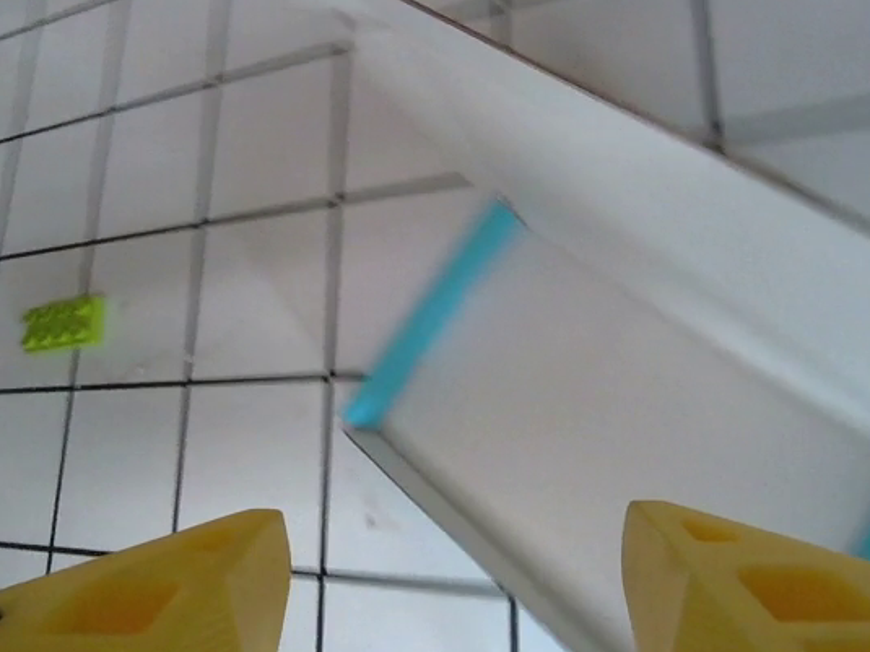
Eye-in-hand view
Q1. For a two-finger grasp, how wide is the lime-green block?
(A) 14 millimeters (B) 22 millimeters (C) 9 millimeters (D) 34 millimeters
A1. (D)

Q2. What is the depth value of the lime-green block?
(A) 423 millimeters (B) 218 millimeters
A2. (A)

